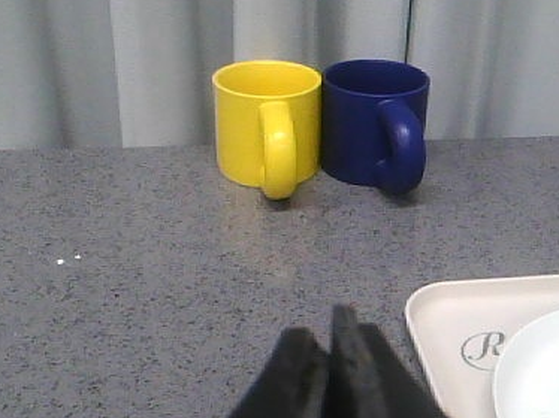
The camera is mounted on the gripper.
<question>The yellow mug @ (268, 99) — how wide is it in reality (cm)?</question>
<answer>8.4 centimeters</answer>
